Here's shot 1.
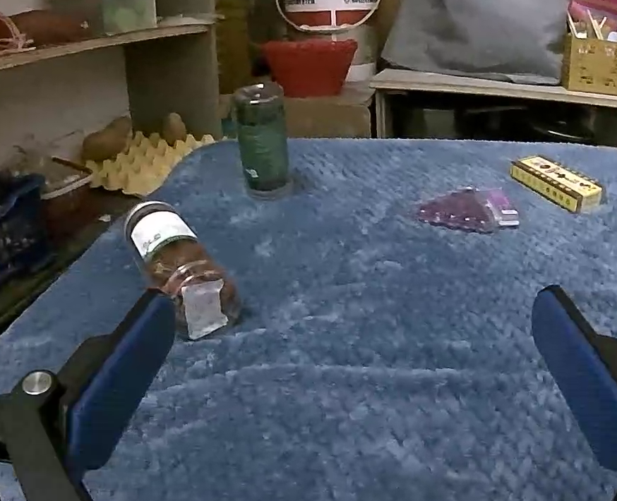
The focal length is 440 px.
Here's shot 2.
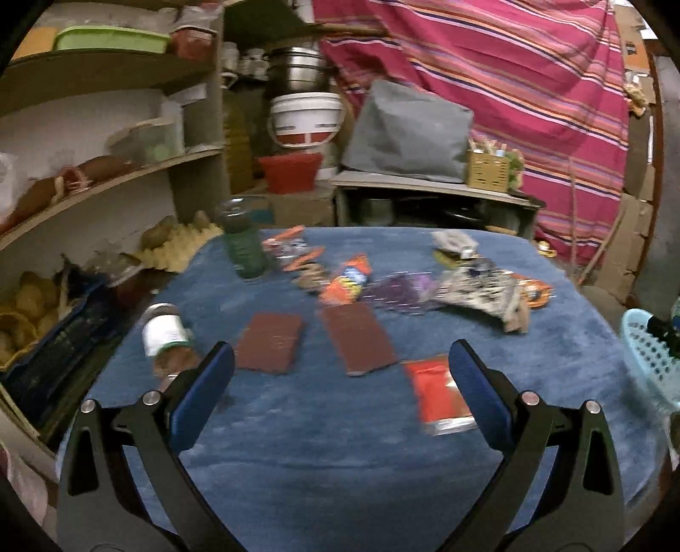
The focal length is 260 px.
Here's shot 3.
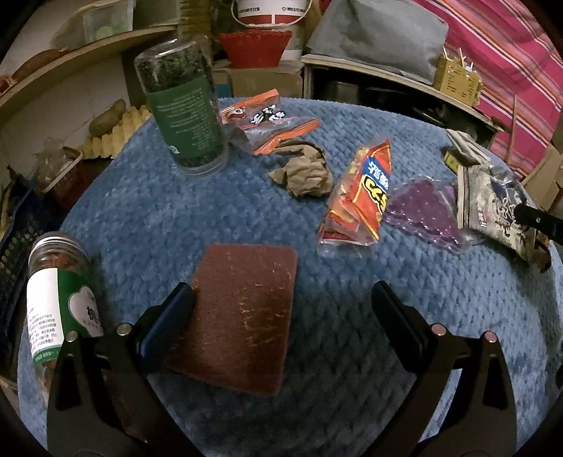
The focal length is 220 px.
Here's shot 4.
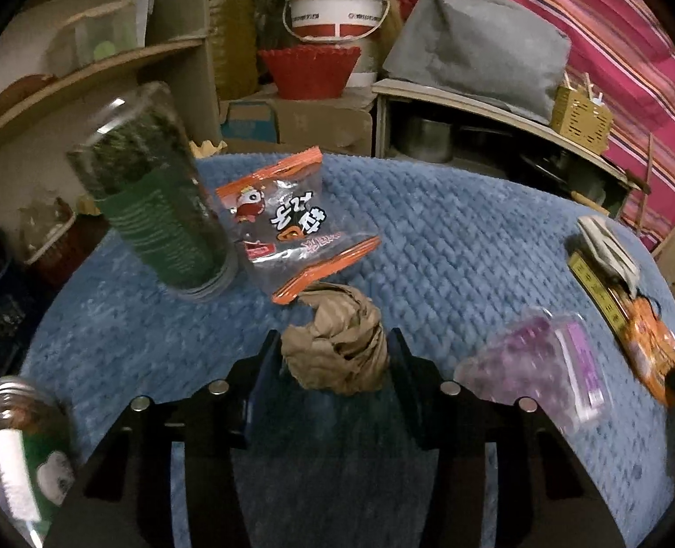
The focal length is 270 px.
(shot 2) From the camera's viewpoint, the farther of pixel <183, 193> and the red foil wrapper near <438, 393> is pixel <183, 193>.
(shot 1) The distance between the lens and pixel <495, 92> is 829 mm.
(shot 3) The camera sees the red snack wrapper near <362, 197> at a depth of 129 mm.
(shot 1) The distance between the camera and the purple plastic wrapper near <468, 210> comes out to 429 mm.
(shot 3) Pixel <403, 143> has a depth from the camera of 235 mm.
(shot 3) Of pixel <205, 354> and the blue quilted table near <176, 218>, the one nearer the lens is pixel <205, 354>.
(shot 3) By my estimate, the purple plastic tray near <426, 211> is 160 mm from the camera.
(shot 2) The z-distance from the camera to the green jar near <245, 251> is 350 mm.
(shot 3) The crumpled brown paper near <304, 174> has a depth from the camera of 152 mm.
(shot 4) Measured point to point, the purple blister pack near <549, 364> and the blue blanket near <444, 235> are 120 mm apart.
